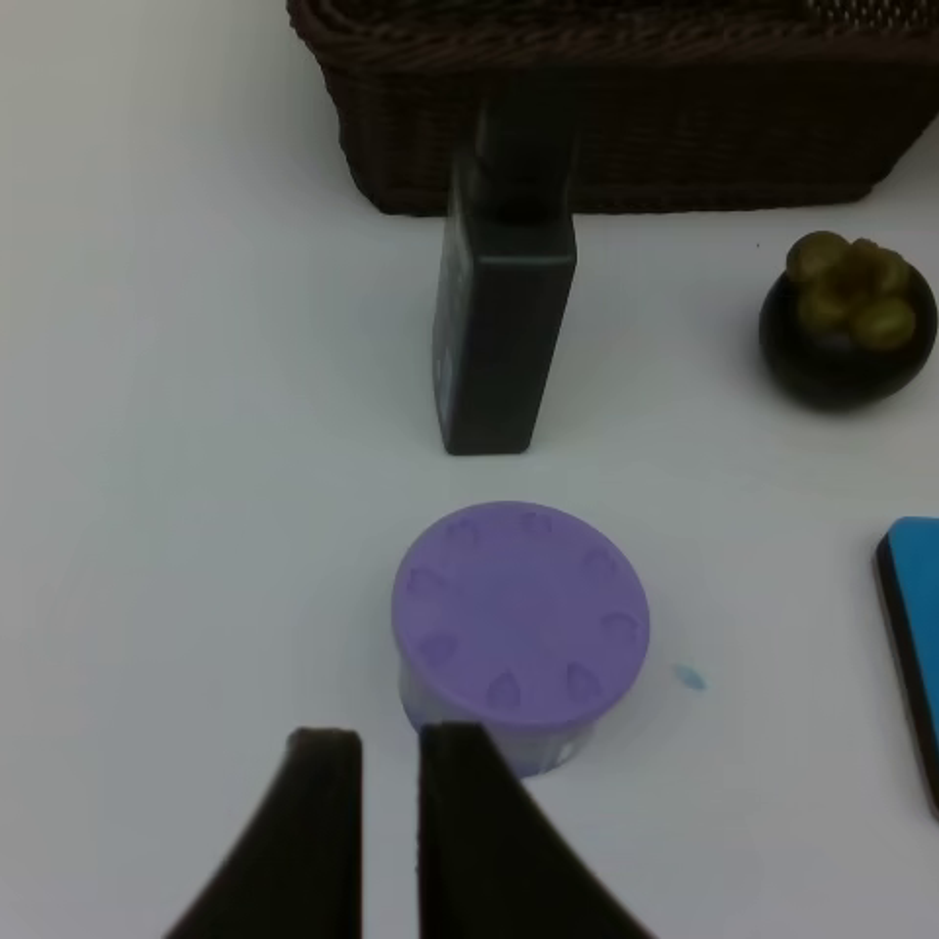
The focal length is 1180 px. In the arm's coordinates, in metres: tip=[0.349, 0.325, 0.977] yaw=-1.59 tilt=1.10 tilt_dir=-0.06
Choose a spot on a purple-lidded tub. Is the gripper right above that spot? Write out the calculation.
Purple-lidded tub: at (519, 607)
Where the gripper would land: below the picture
Error right in the picture ≈ 0.059 m
Error up in the picture ≈ 0.139 m
Picture right, in the arm's axes = (cos(yaw), sin(yaw)) = (cos(-1.59), sin(-1.59)) = (-0.019, -1.000)
Picture up, in the arm's axes = (-sin(yaw), cos(yaw)) = (1.000, -0.019)
Move = error right × picture right + error up × picture up = 0.059 × (-0.019, -1.000) + 0.139 × (1.000, -0.019) = (0.138, -0.062) m
New position = tip + move = (0.349, 0.325) + (0.138, -0.062) = (0.487, 0.263) m
Length of the move = √(0.138² + (-0.062)²) = 0.151 m
Lined up (within 0.02 m)? 0.151 ≥ 0.02, so no
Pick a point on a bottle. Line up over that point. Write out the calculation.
Bottle: at (511, 255)
Where the gripper would land: below the picture
Error right in the picture ≈ 0.055 m
Error up in the picture ≈ 0.232 m
Picture right, in the arm's axes = (cos(yaw), sin(yaw)) = (cos(-1.59), sin(-1.59)) = (-0.019, -1.000)
Picture up, in the arm's axes = (-sin(yaw), cos(yaw)) = (1.000, -0.019)
Move = error right × picture right + error up × picture up = 0.055 × (-0.019, -1.000) + 0.232 × (1.000, -0.019) = (0.231, -0.059) m
New position = tip + move = (0.349, 0.325) + (0.231, -0.059) = (0.580, 0.266) m
Length of the move = √(0.231² + (-0.059)²) = 0.238 m
Already lined up (within 0.02 m)? 0.238 ≥ 0.02, so no
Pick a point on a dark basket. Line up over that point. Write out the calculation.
Dark basket: at (715, 102)
Where the gripper would land: below the picture
Error right in the picture ≈ 0.147 m
Error up in the picture ≈ 0.351 m
Picture right, in the arm's axes = (cos(yaw), sin(yaw)) = (cos(-1.59), sin(-1.59)) = (-0.019, -1.000)
Picture up, in the arm's axes = (-sin(yaw), cos(yaw)) = (1.000, -0.019)
Move = error right × picture right + error up × picture up = 0.147 × (-0.019, -1.000) + 0.351 × (1.000, -0.019) = (0.348, -0.154) m
New position = tip + move = (0.349, 0.325) + (0.348, -0.154) = (0.697, 0.171) m
Length of the move = √(0.348² + (-0.154)²) = 0.381 m
Already lined up (within 0.02 m)? 0.381 ≥ 0.02, so no
